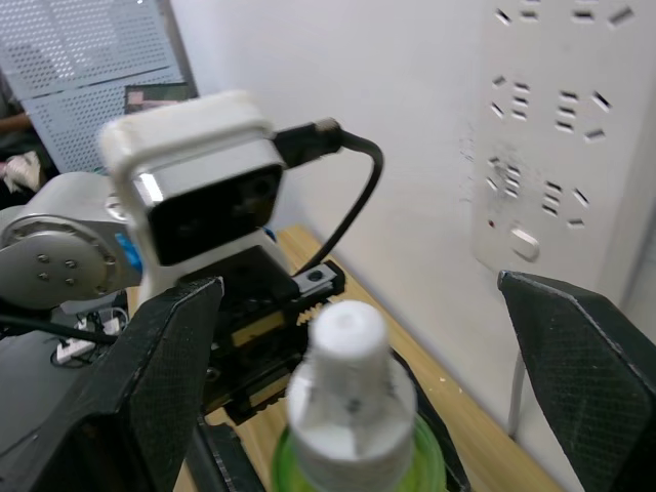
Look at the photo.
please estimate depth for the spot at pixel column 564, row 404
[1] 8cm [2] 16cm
[1]
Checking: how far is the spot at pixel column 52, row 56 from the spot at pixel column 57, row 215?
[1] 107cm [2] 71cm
[1]
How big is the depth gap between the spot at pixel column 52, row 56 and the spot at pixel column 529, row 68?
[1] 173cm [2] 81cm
[2]
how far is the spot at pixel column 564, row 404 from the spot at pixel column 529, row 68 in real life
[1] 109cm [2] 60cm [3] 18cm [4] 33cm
[3]
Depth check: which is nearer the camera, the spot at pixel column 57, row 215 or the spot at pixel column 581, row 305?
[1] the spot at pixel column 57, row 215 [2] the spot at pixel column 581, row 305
[2]
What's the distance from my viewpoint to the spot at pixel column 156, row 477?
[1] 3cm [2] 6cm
[2]
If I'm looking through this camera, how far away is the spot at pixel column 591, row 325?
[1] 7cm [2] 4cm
[1]
